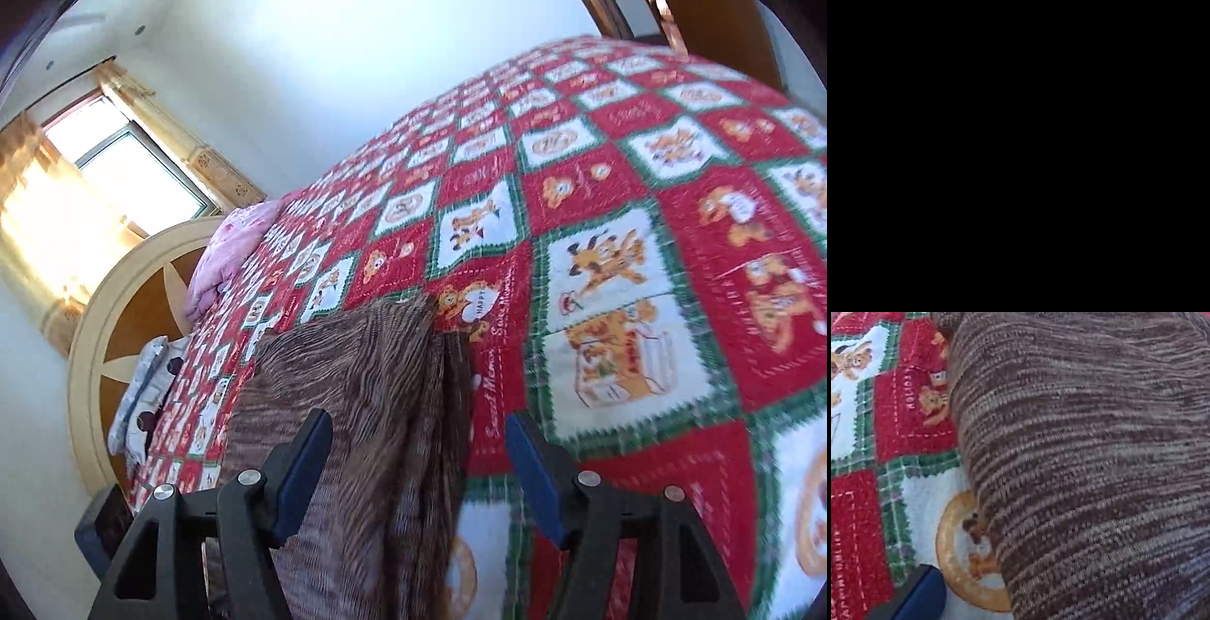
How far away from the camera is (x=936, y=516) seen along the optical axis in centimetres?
13.7

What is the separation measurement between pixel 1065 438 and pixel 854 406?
0.136 m

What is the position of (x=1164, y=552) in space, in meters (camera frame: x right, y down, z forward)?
(0.043, 0.027, 0.095)

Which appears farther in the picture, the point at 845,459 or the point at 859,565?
the point at 845,459

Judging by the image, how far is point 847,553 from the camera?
0.400ft

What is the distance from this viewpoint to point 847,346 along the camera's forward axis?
0.765ft

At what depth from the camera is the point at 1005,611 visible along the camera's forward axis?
110 mm

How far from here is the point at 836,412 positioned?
18.0cm

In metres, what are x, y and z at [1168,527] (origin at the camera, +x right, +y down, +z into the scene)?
(0.048, 0.020, 0.101)

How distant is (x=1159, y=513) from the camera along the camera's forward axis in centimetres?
10.4

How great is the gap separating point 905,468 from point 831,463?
0.043 meters

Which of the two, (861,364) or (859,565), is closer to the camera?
(859,565)

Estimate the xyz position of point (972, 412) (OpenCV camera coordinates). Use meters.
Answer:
(-0.019, -0.021, 0.131)

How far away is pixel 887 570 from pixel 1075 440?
0.086 metres

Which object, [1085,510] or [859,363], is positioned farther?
[859,363]

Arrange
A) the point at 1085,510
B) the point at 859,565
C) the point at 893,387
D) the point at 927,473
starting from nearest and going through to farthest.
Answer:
the point at 1085,510
the point at 859,565
the point at 927,473
the point at 893,387

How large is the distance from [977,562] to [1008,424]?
52mm

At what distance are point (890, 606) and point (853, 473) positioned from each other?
0.082 m

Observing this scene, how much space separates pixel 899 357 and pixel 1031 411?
14.0 centimetres

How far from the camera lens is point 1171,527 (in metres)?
0.101

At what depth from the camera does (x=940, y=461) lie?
0.513 ft

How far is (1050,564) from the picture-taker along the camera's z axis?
0.090m

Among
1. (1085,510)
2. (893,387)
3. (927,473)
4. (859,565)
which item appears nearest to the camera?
(1085,510)
